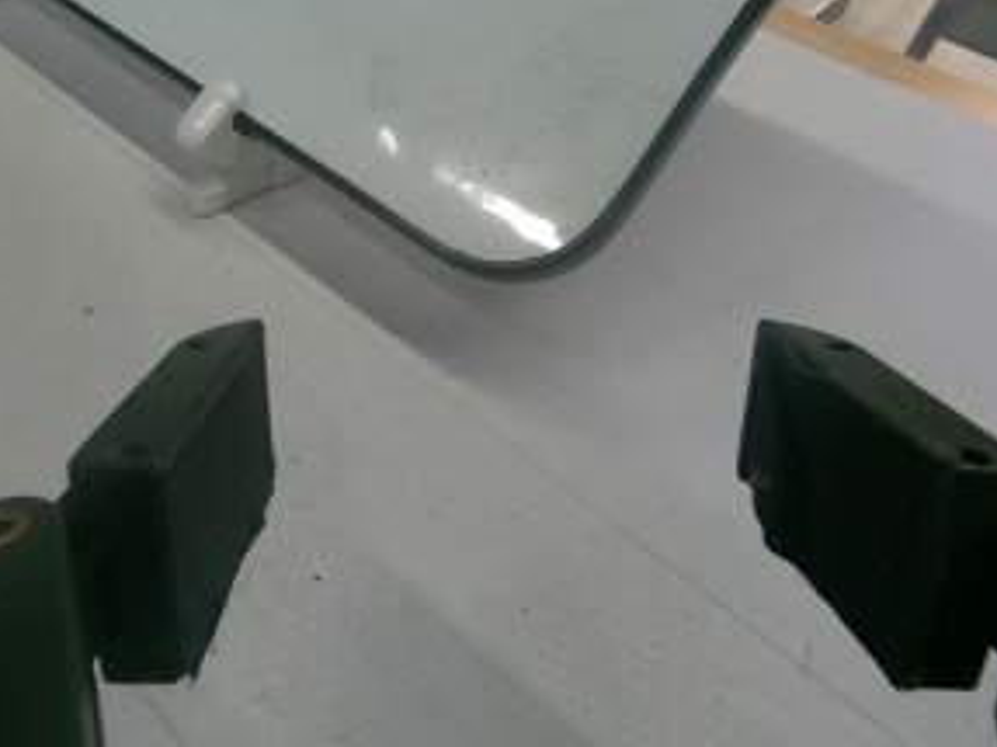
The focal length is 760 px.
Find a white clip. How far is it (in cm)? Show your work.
Pixel: (248, 168)
Edges: (206, 89), (248, 196)
Apparent size = √((248 − 206)² + (196 − 89)²) = 115 px
Real size ≈ 3.4 cm
Distance from the camera = focal length × real size ÷ apparent size = 760 × 3.4 ÷ 115 = 22.5 cm
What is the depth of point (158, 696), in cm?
13.7
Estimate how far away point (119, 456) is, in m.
0.070
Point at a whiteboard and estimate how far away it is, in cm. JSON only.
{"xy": [481, 57], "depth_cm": 19.2}
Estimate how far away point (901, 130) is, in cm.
32.4
